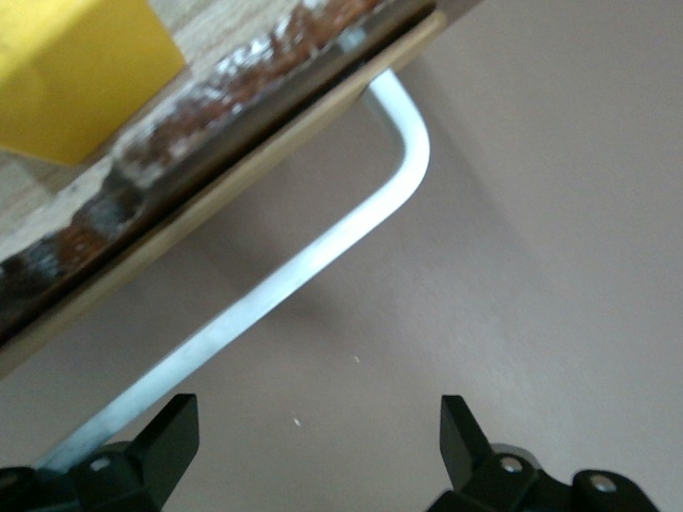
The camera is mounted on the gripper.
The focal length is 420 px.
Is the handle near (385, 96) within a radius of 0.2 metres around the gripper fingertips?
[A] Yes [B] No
A
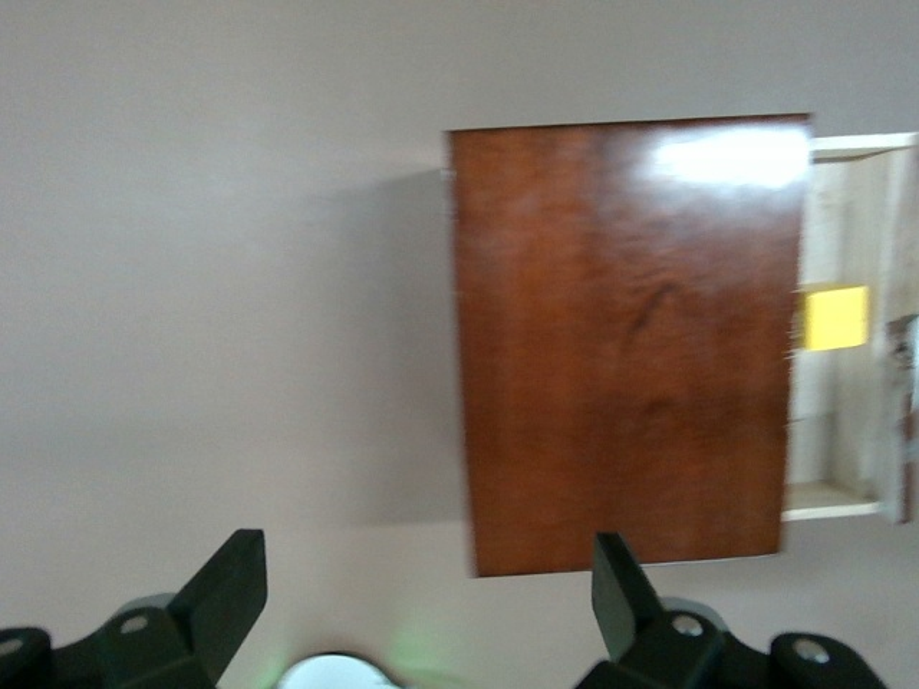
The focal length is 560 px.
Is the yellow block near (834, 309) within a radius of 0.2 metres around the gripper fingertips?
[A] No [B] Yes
A
